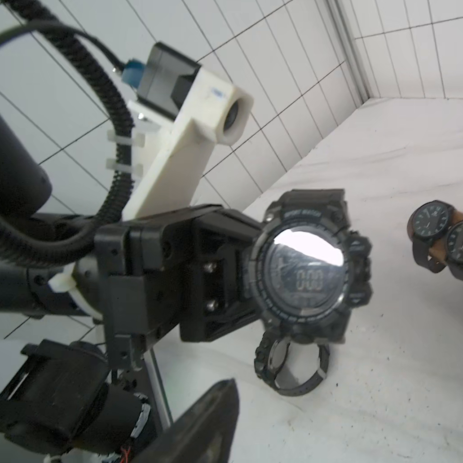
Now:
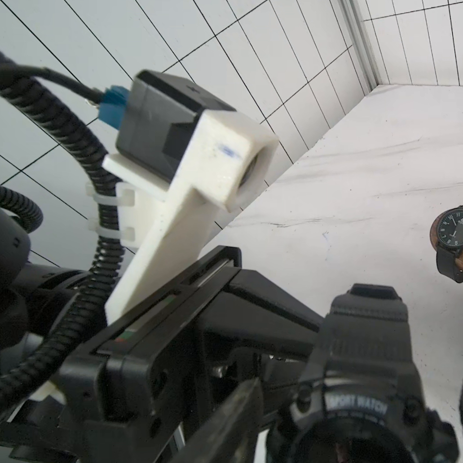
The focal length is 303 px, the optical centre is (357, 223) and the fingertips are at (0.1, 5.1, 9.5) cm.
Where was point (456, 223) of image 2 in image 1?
[430, 215]
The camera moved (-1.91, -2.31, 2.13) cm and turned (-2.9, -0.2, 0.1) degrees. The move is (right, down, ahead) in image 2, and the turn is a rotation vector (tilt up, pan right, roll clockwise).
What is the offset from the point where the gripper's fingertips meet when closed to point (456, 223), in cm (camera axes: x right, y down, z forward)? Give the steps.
Same point in image 1: (430, 215)
Lens distortion: small
Corrected for the turn = (430, 215) rotated by (2.9, 0.2, -0.1) degrees = (431, 199)
Disparity in x = 431 - 456 = -25 px
Pixels from centre = 431 - 357 = 74 px
Depth = (focal length * move right - pixels from centre * move ahead) / disparity = (303 * (-1.91) - 74 * 2.13) / (-25) = (-578.73 - 157.62) / (-25) = -736.35 / (-25) = 29.5 cm
Right of the camera = (x - centre x) * depth / focal length = (456 - 357) * 29.5 / 303 = 9.6 cm
Down from the camera = (y - centre y) * depth / focal length = (223 - 223) * 29.5 / 303 = 0.0 cm
From the fingertips = (right, down, depth) - fingertips = (9.6, 0.0, 29.5) - (0.1, 5.1, 9.5) = (9.5, -5.1, 20.0) cm
Between the fingers? no
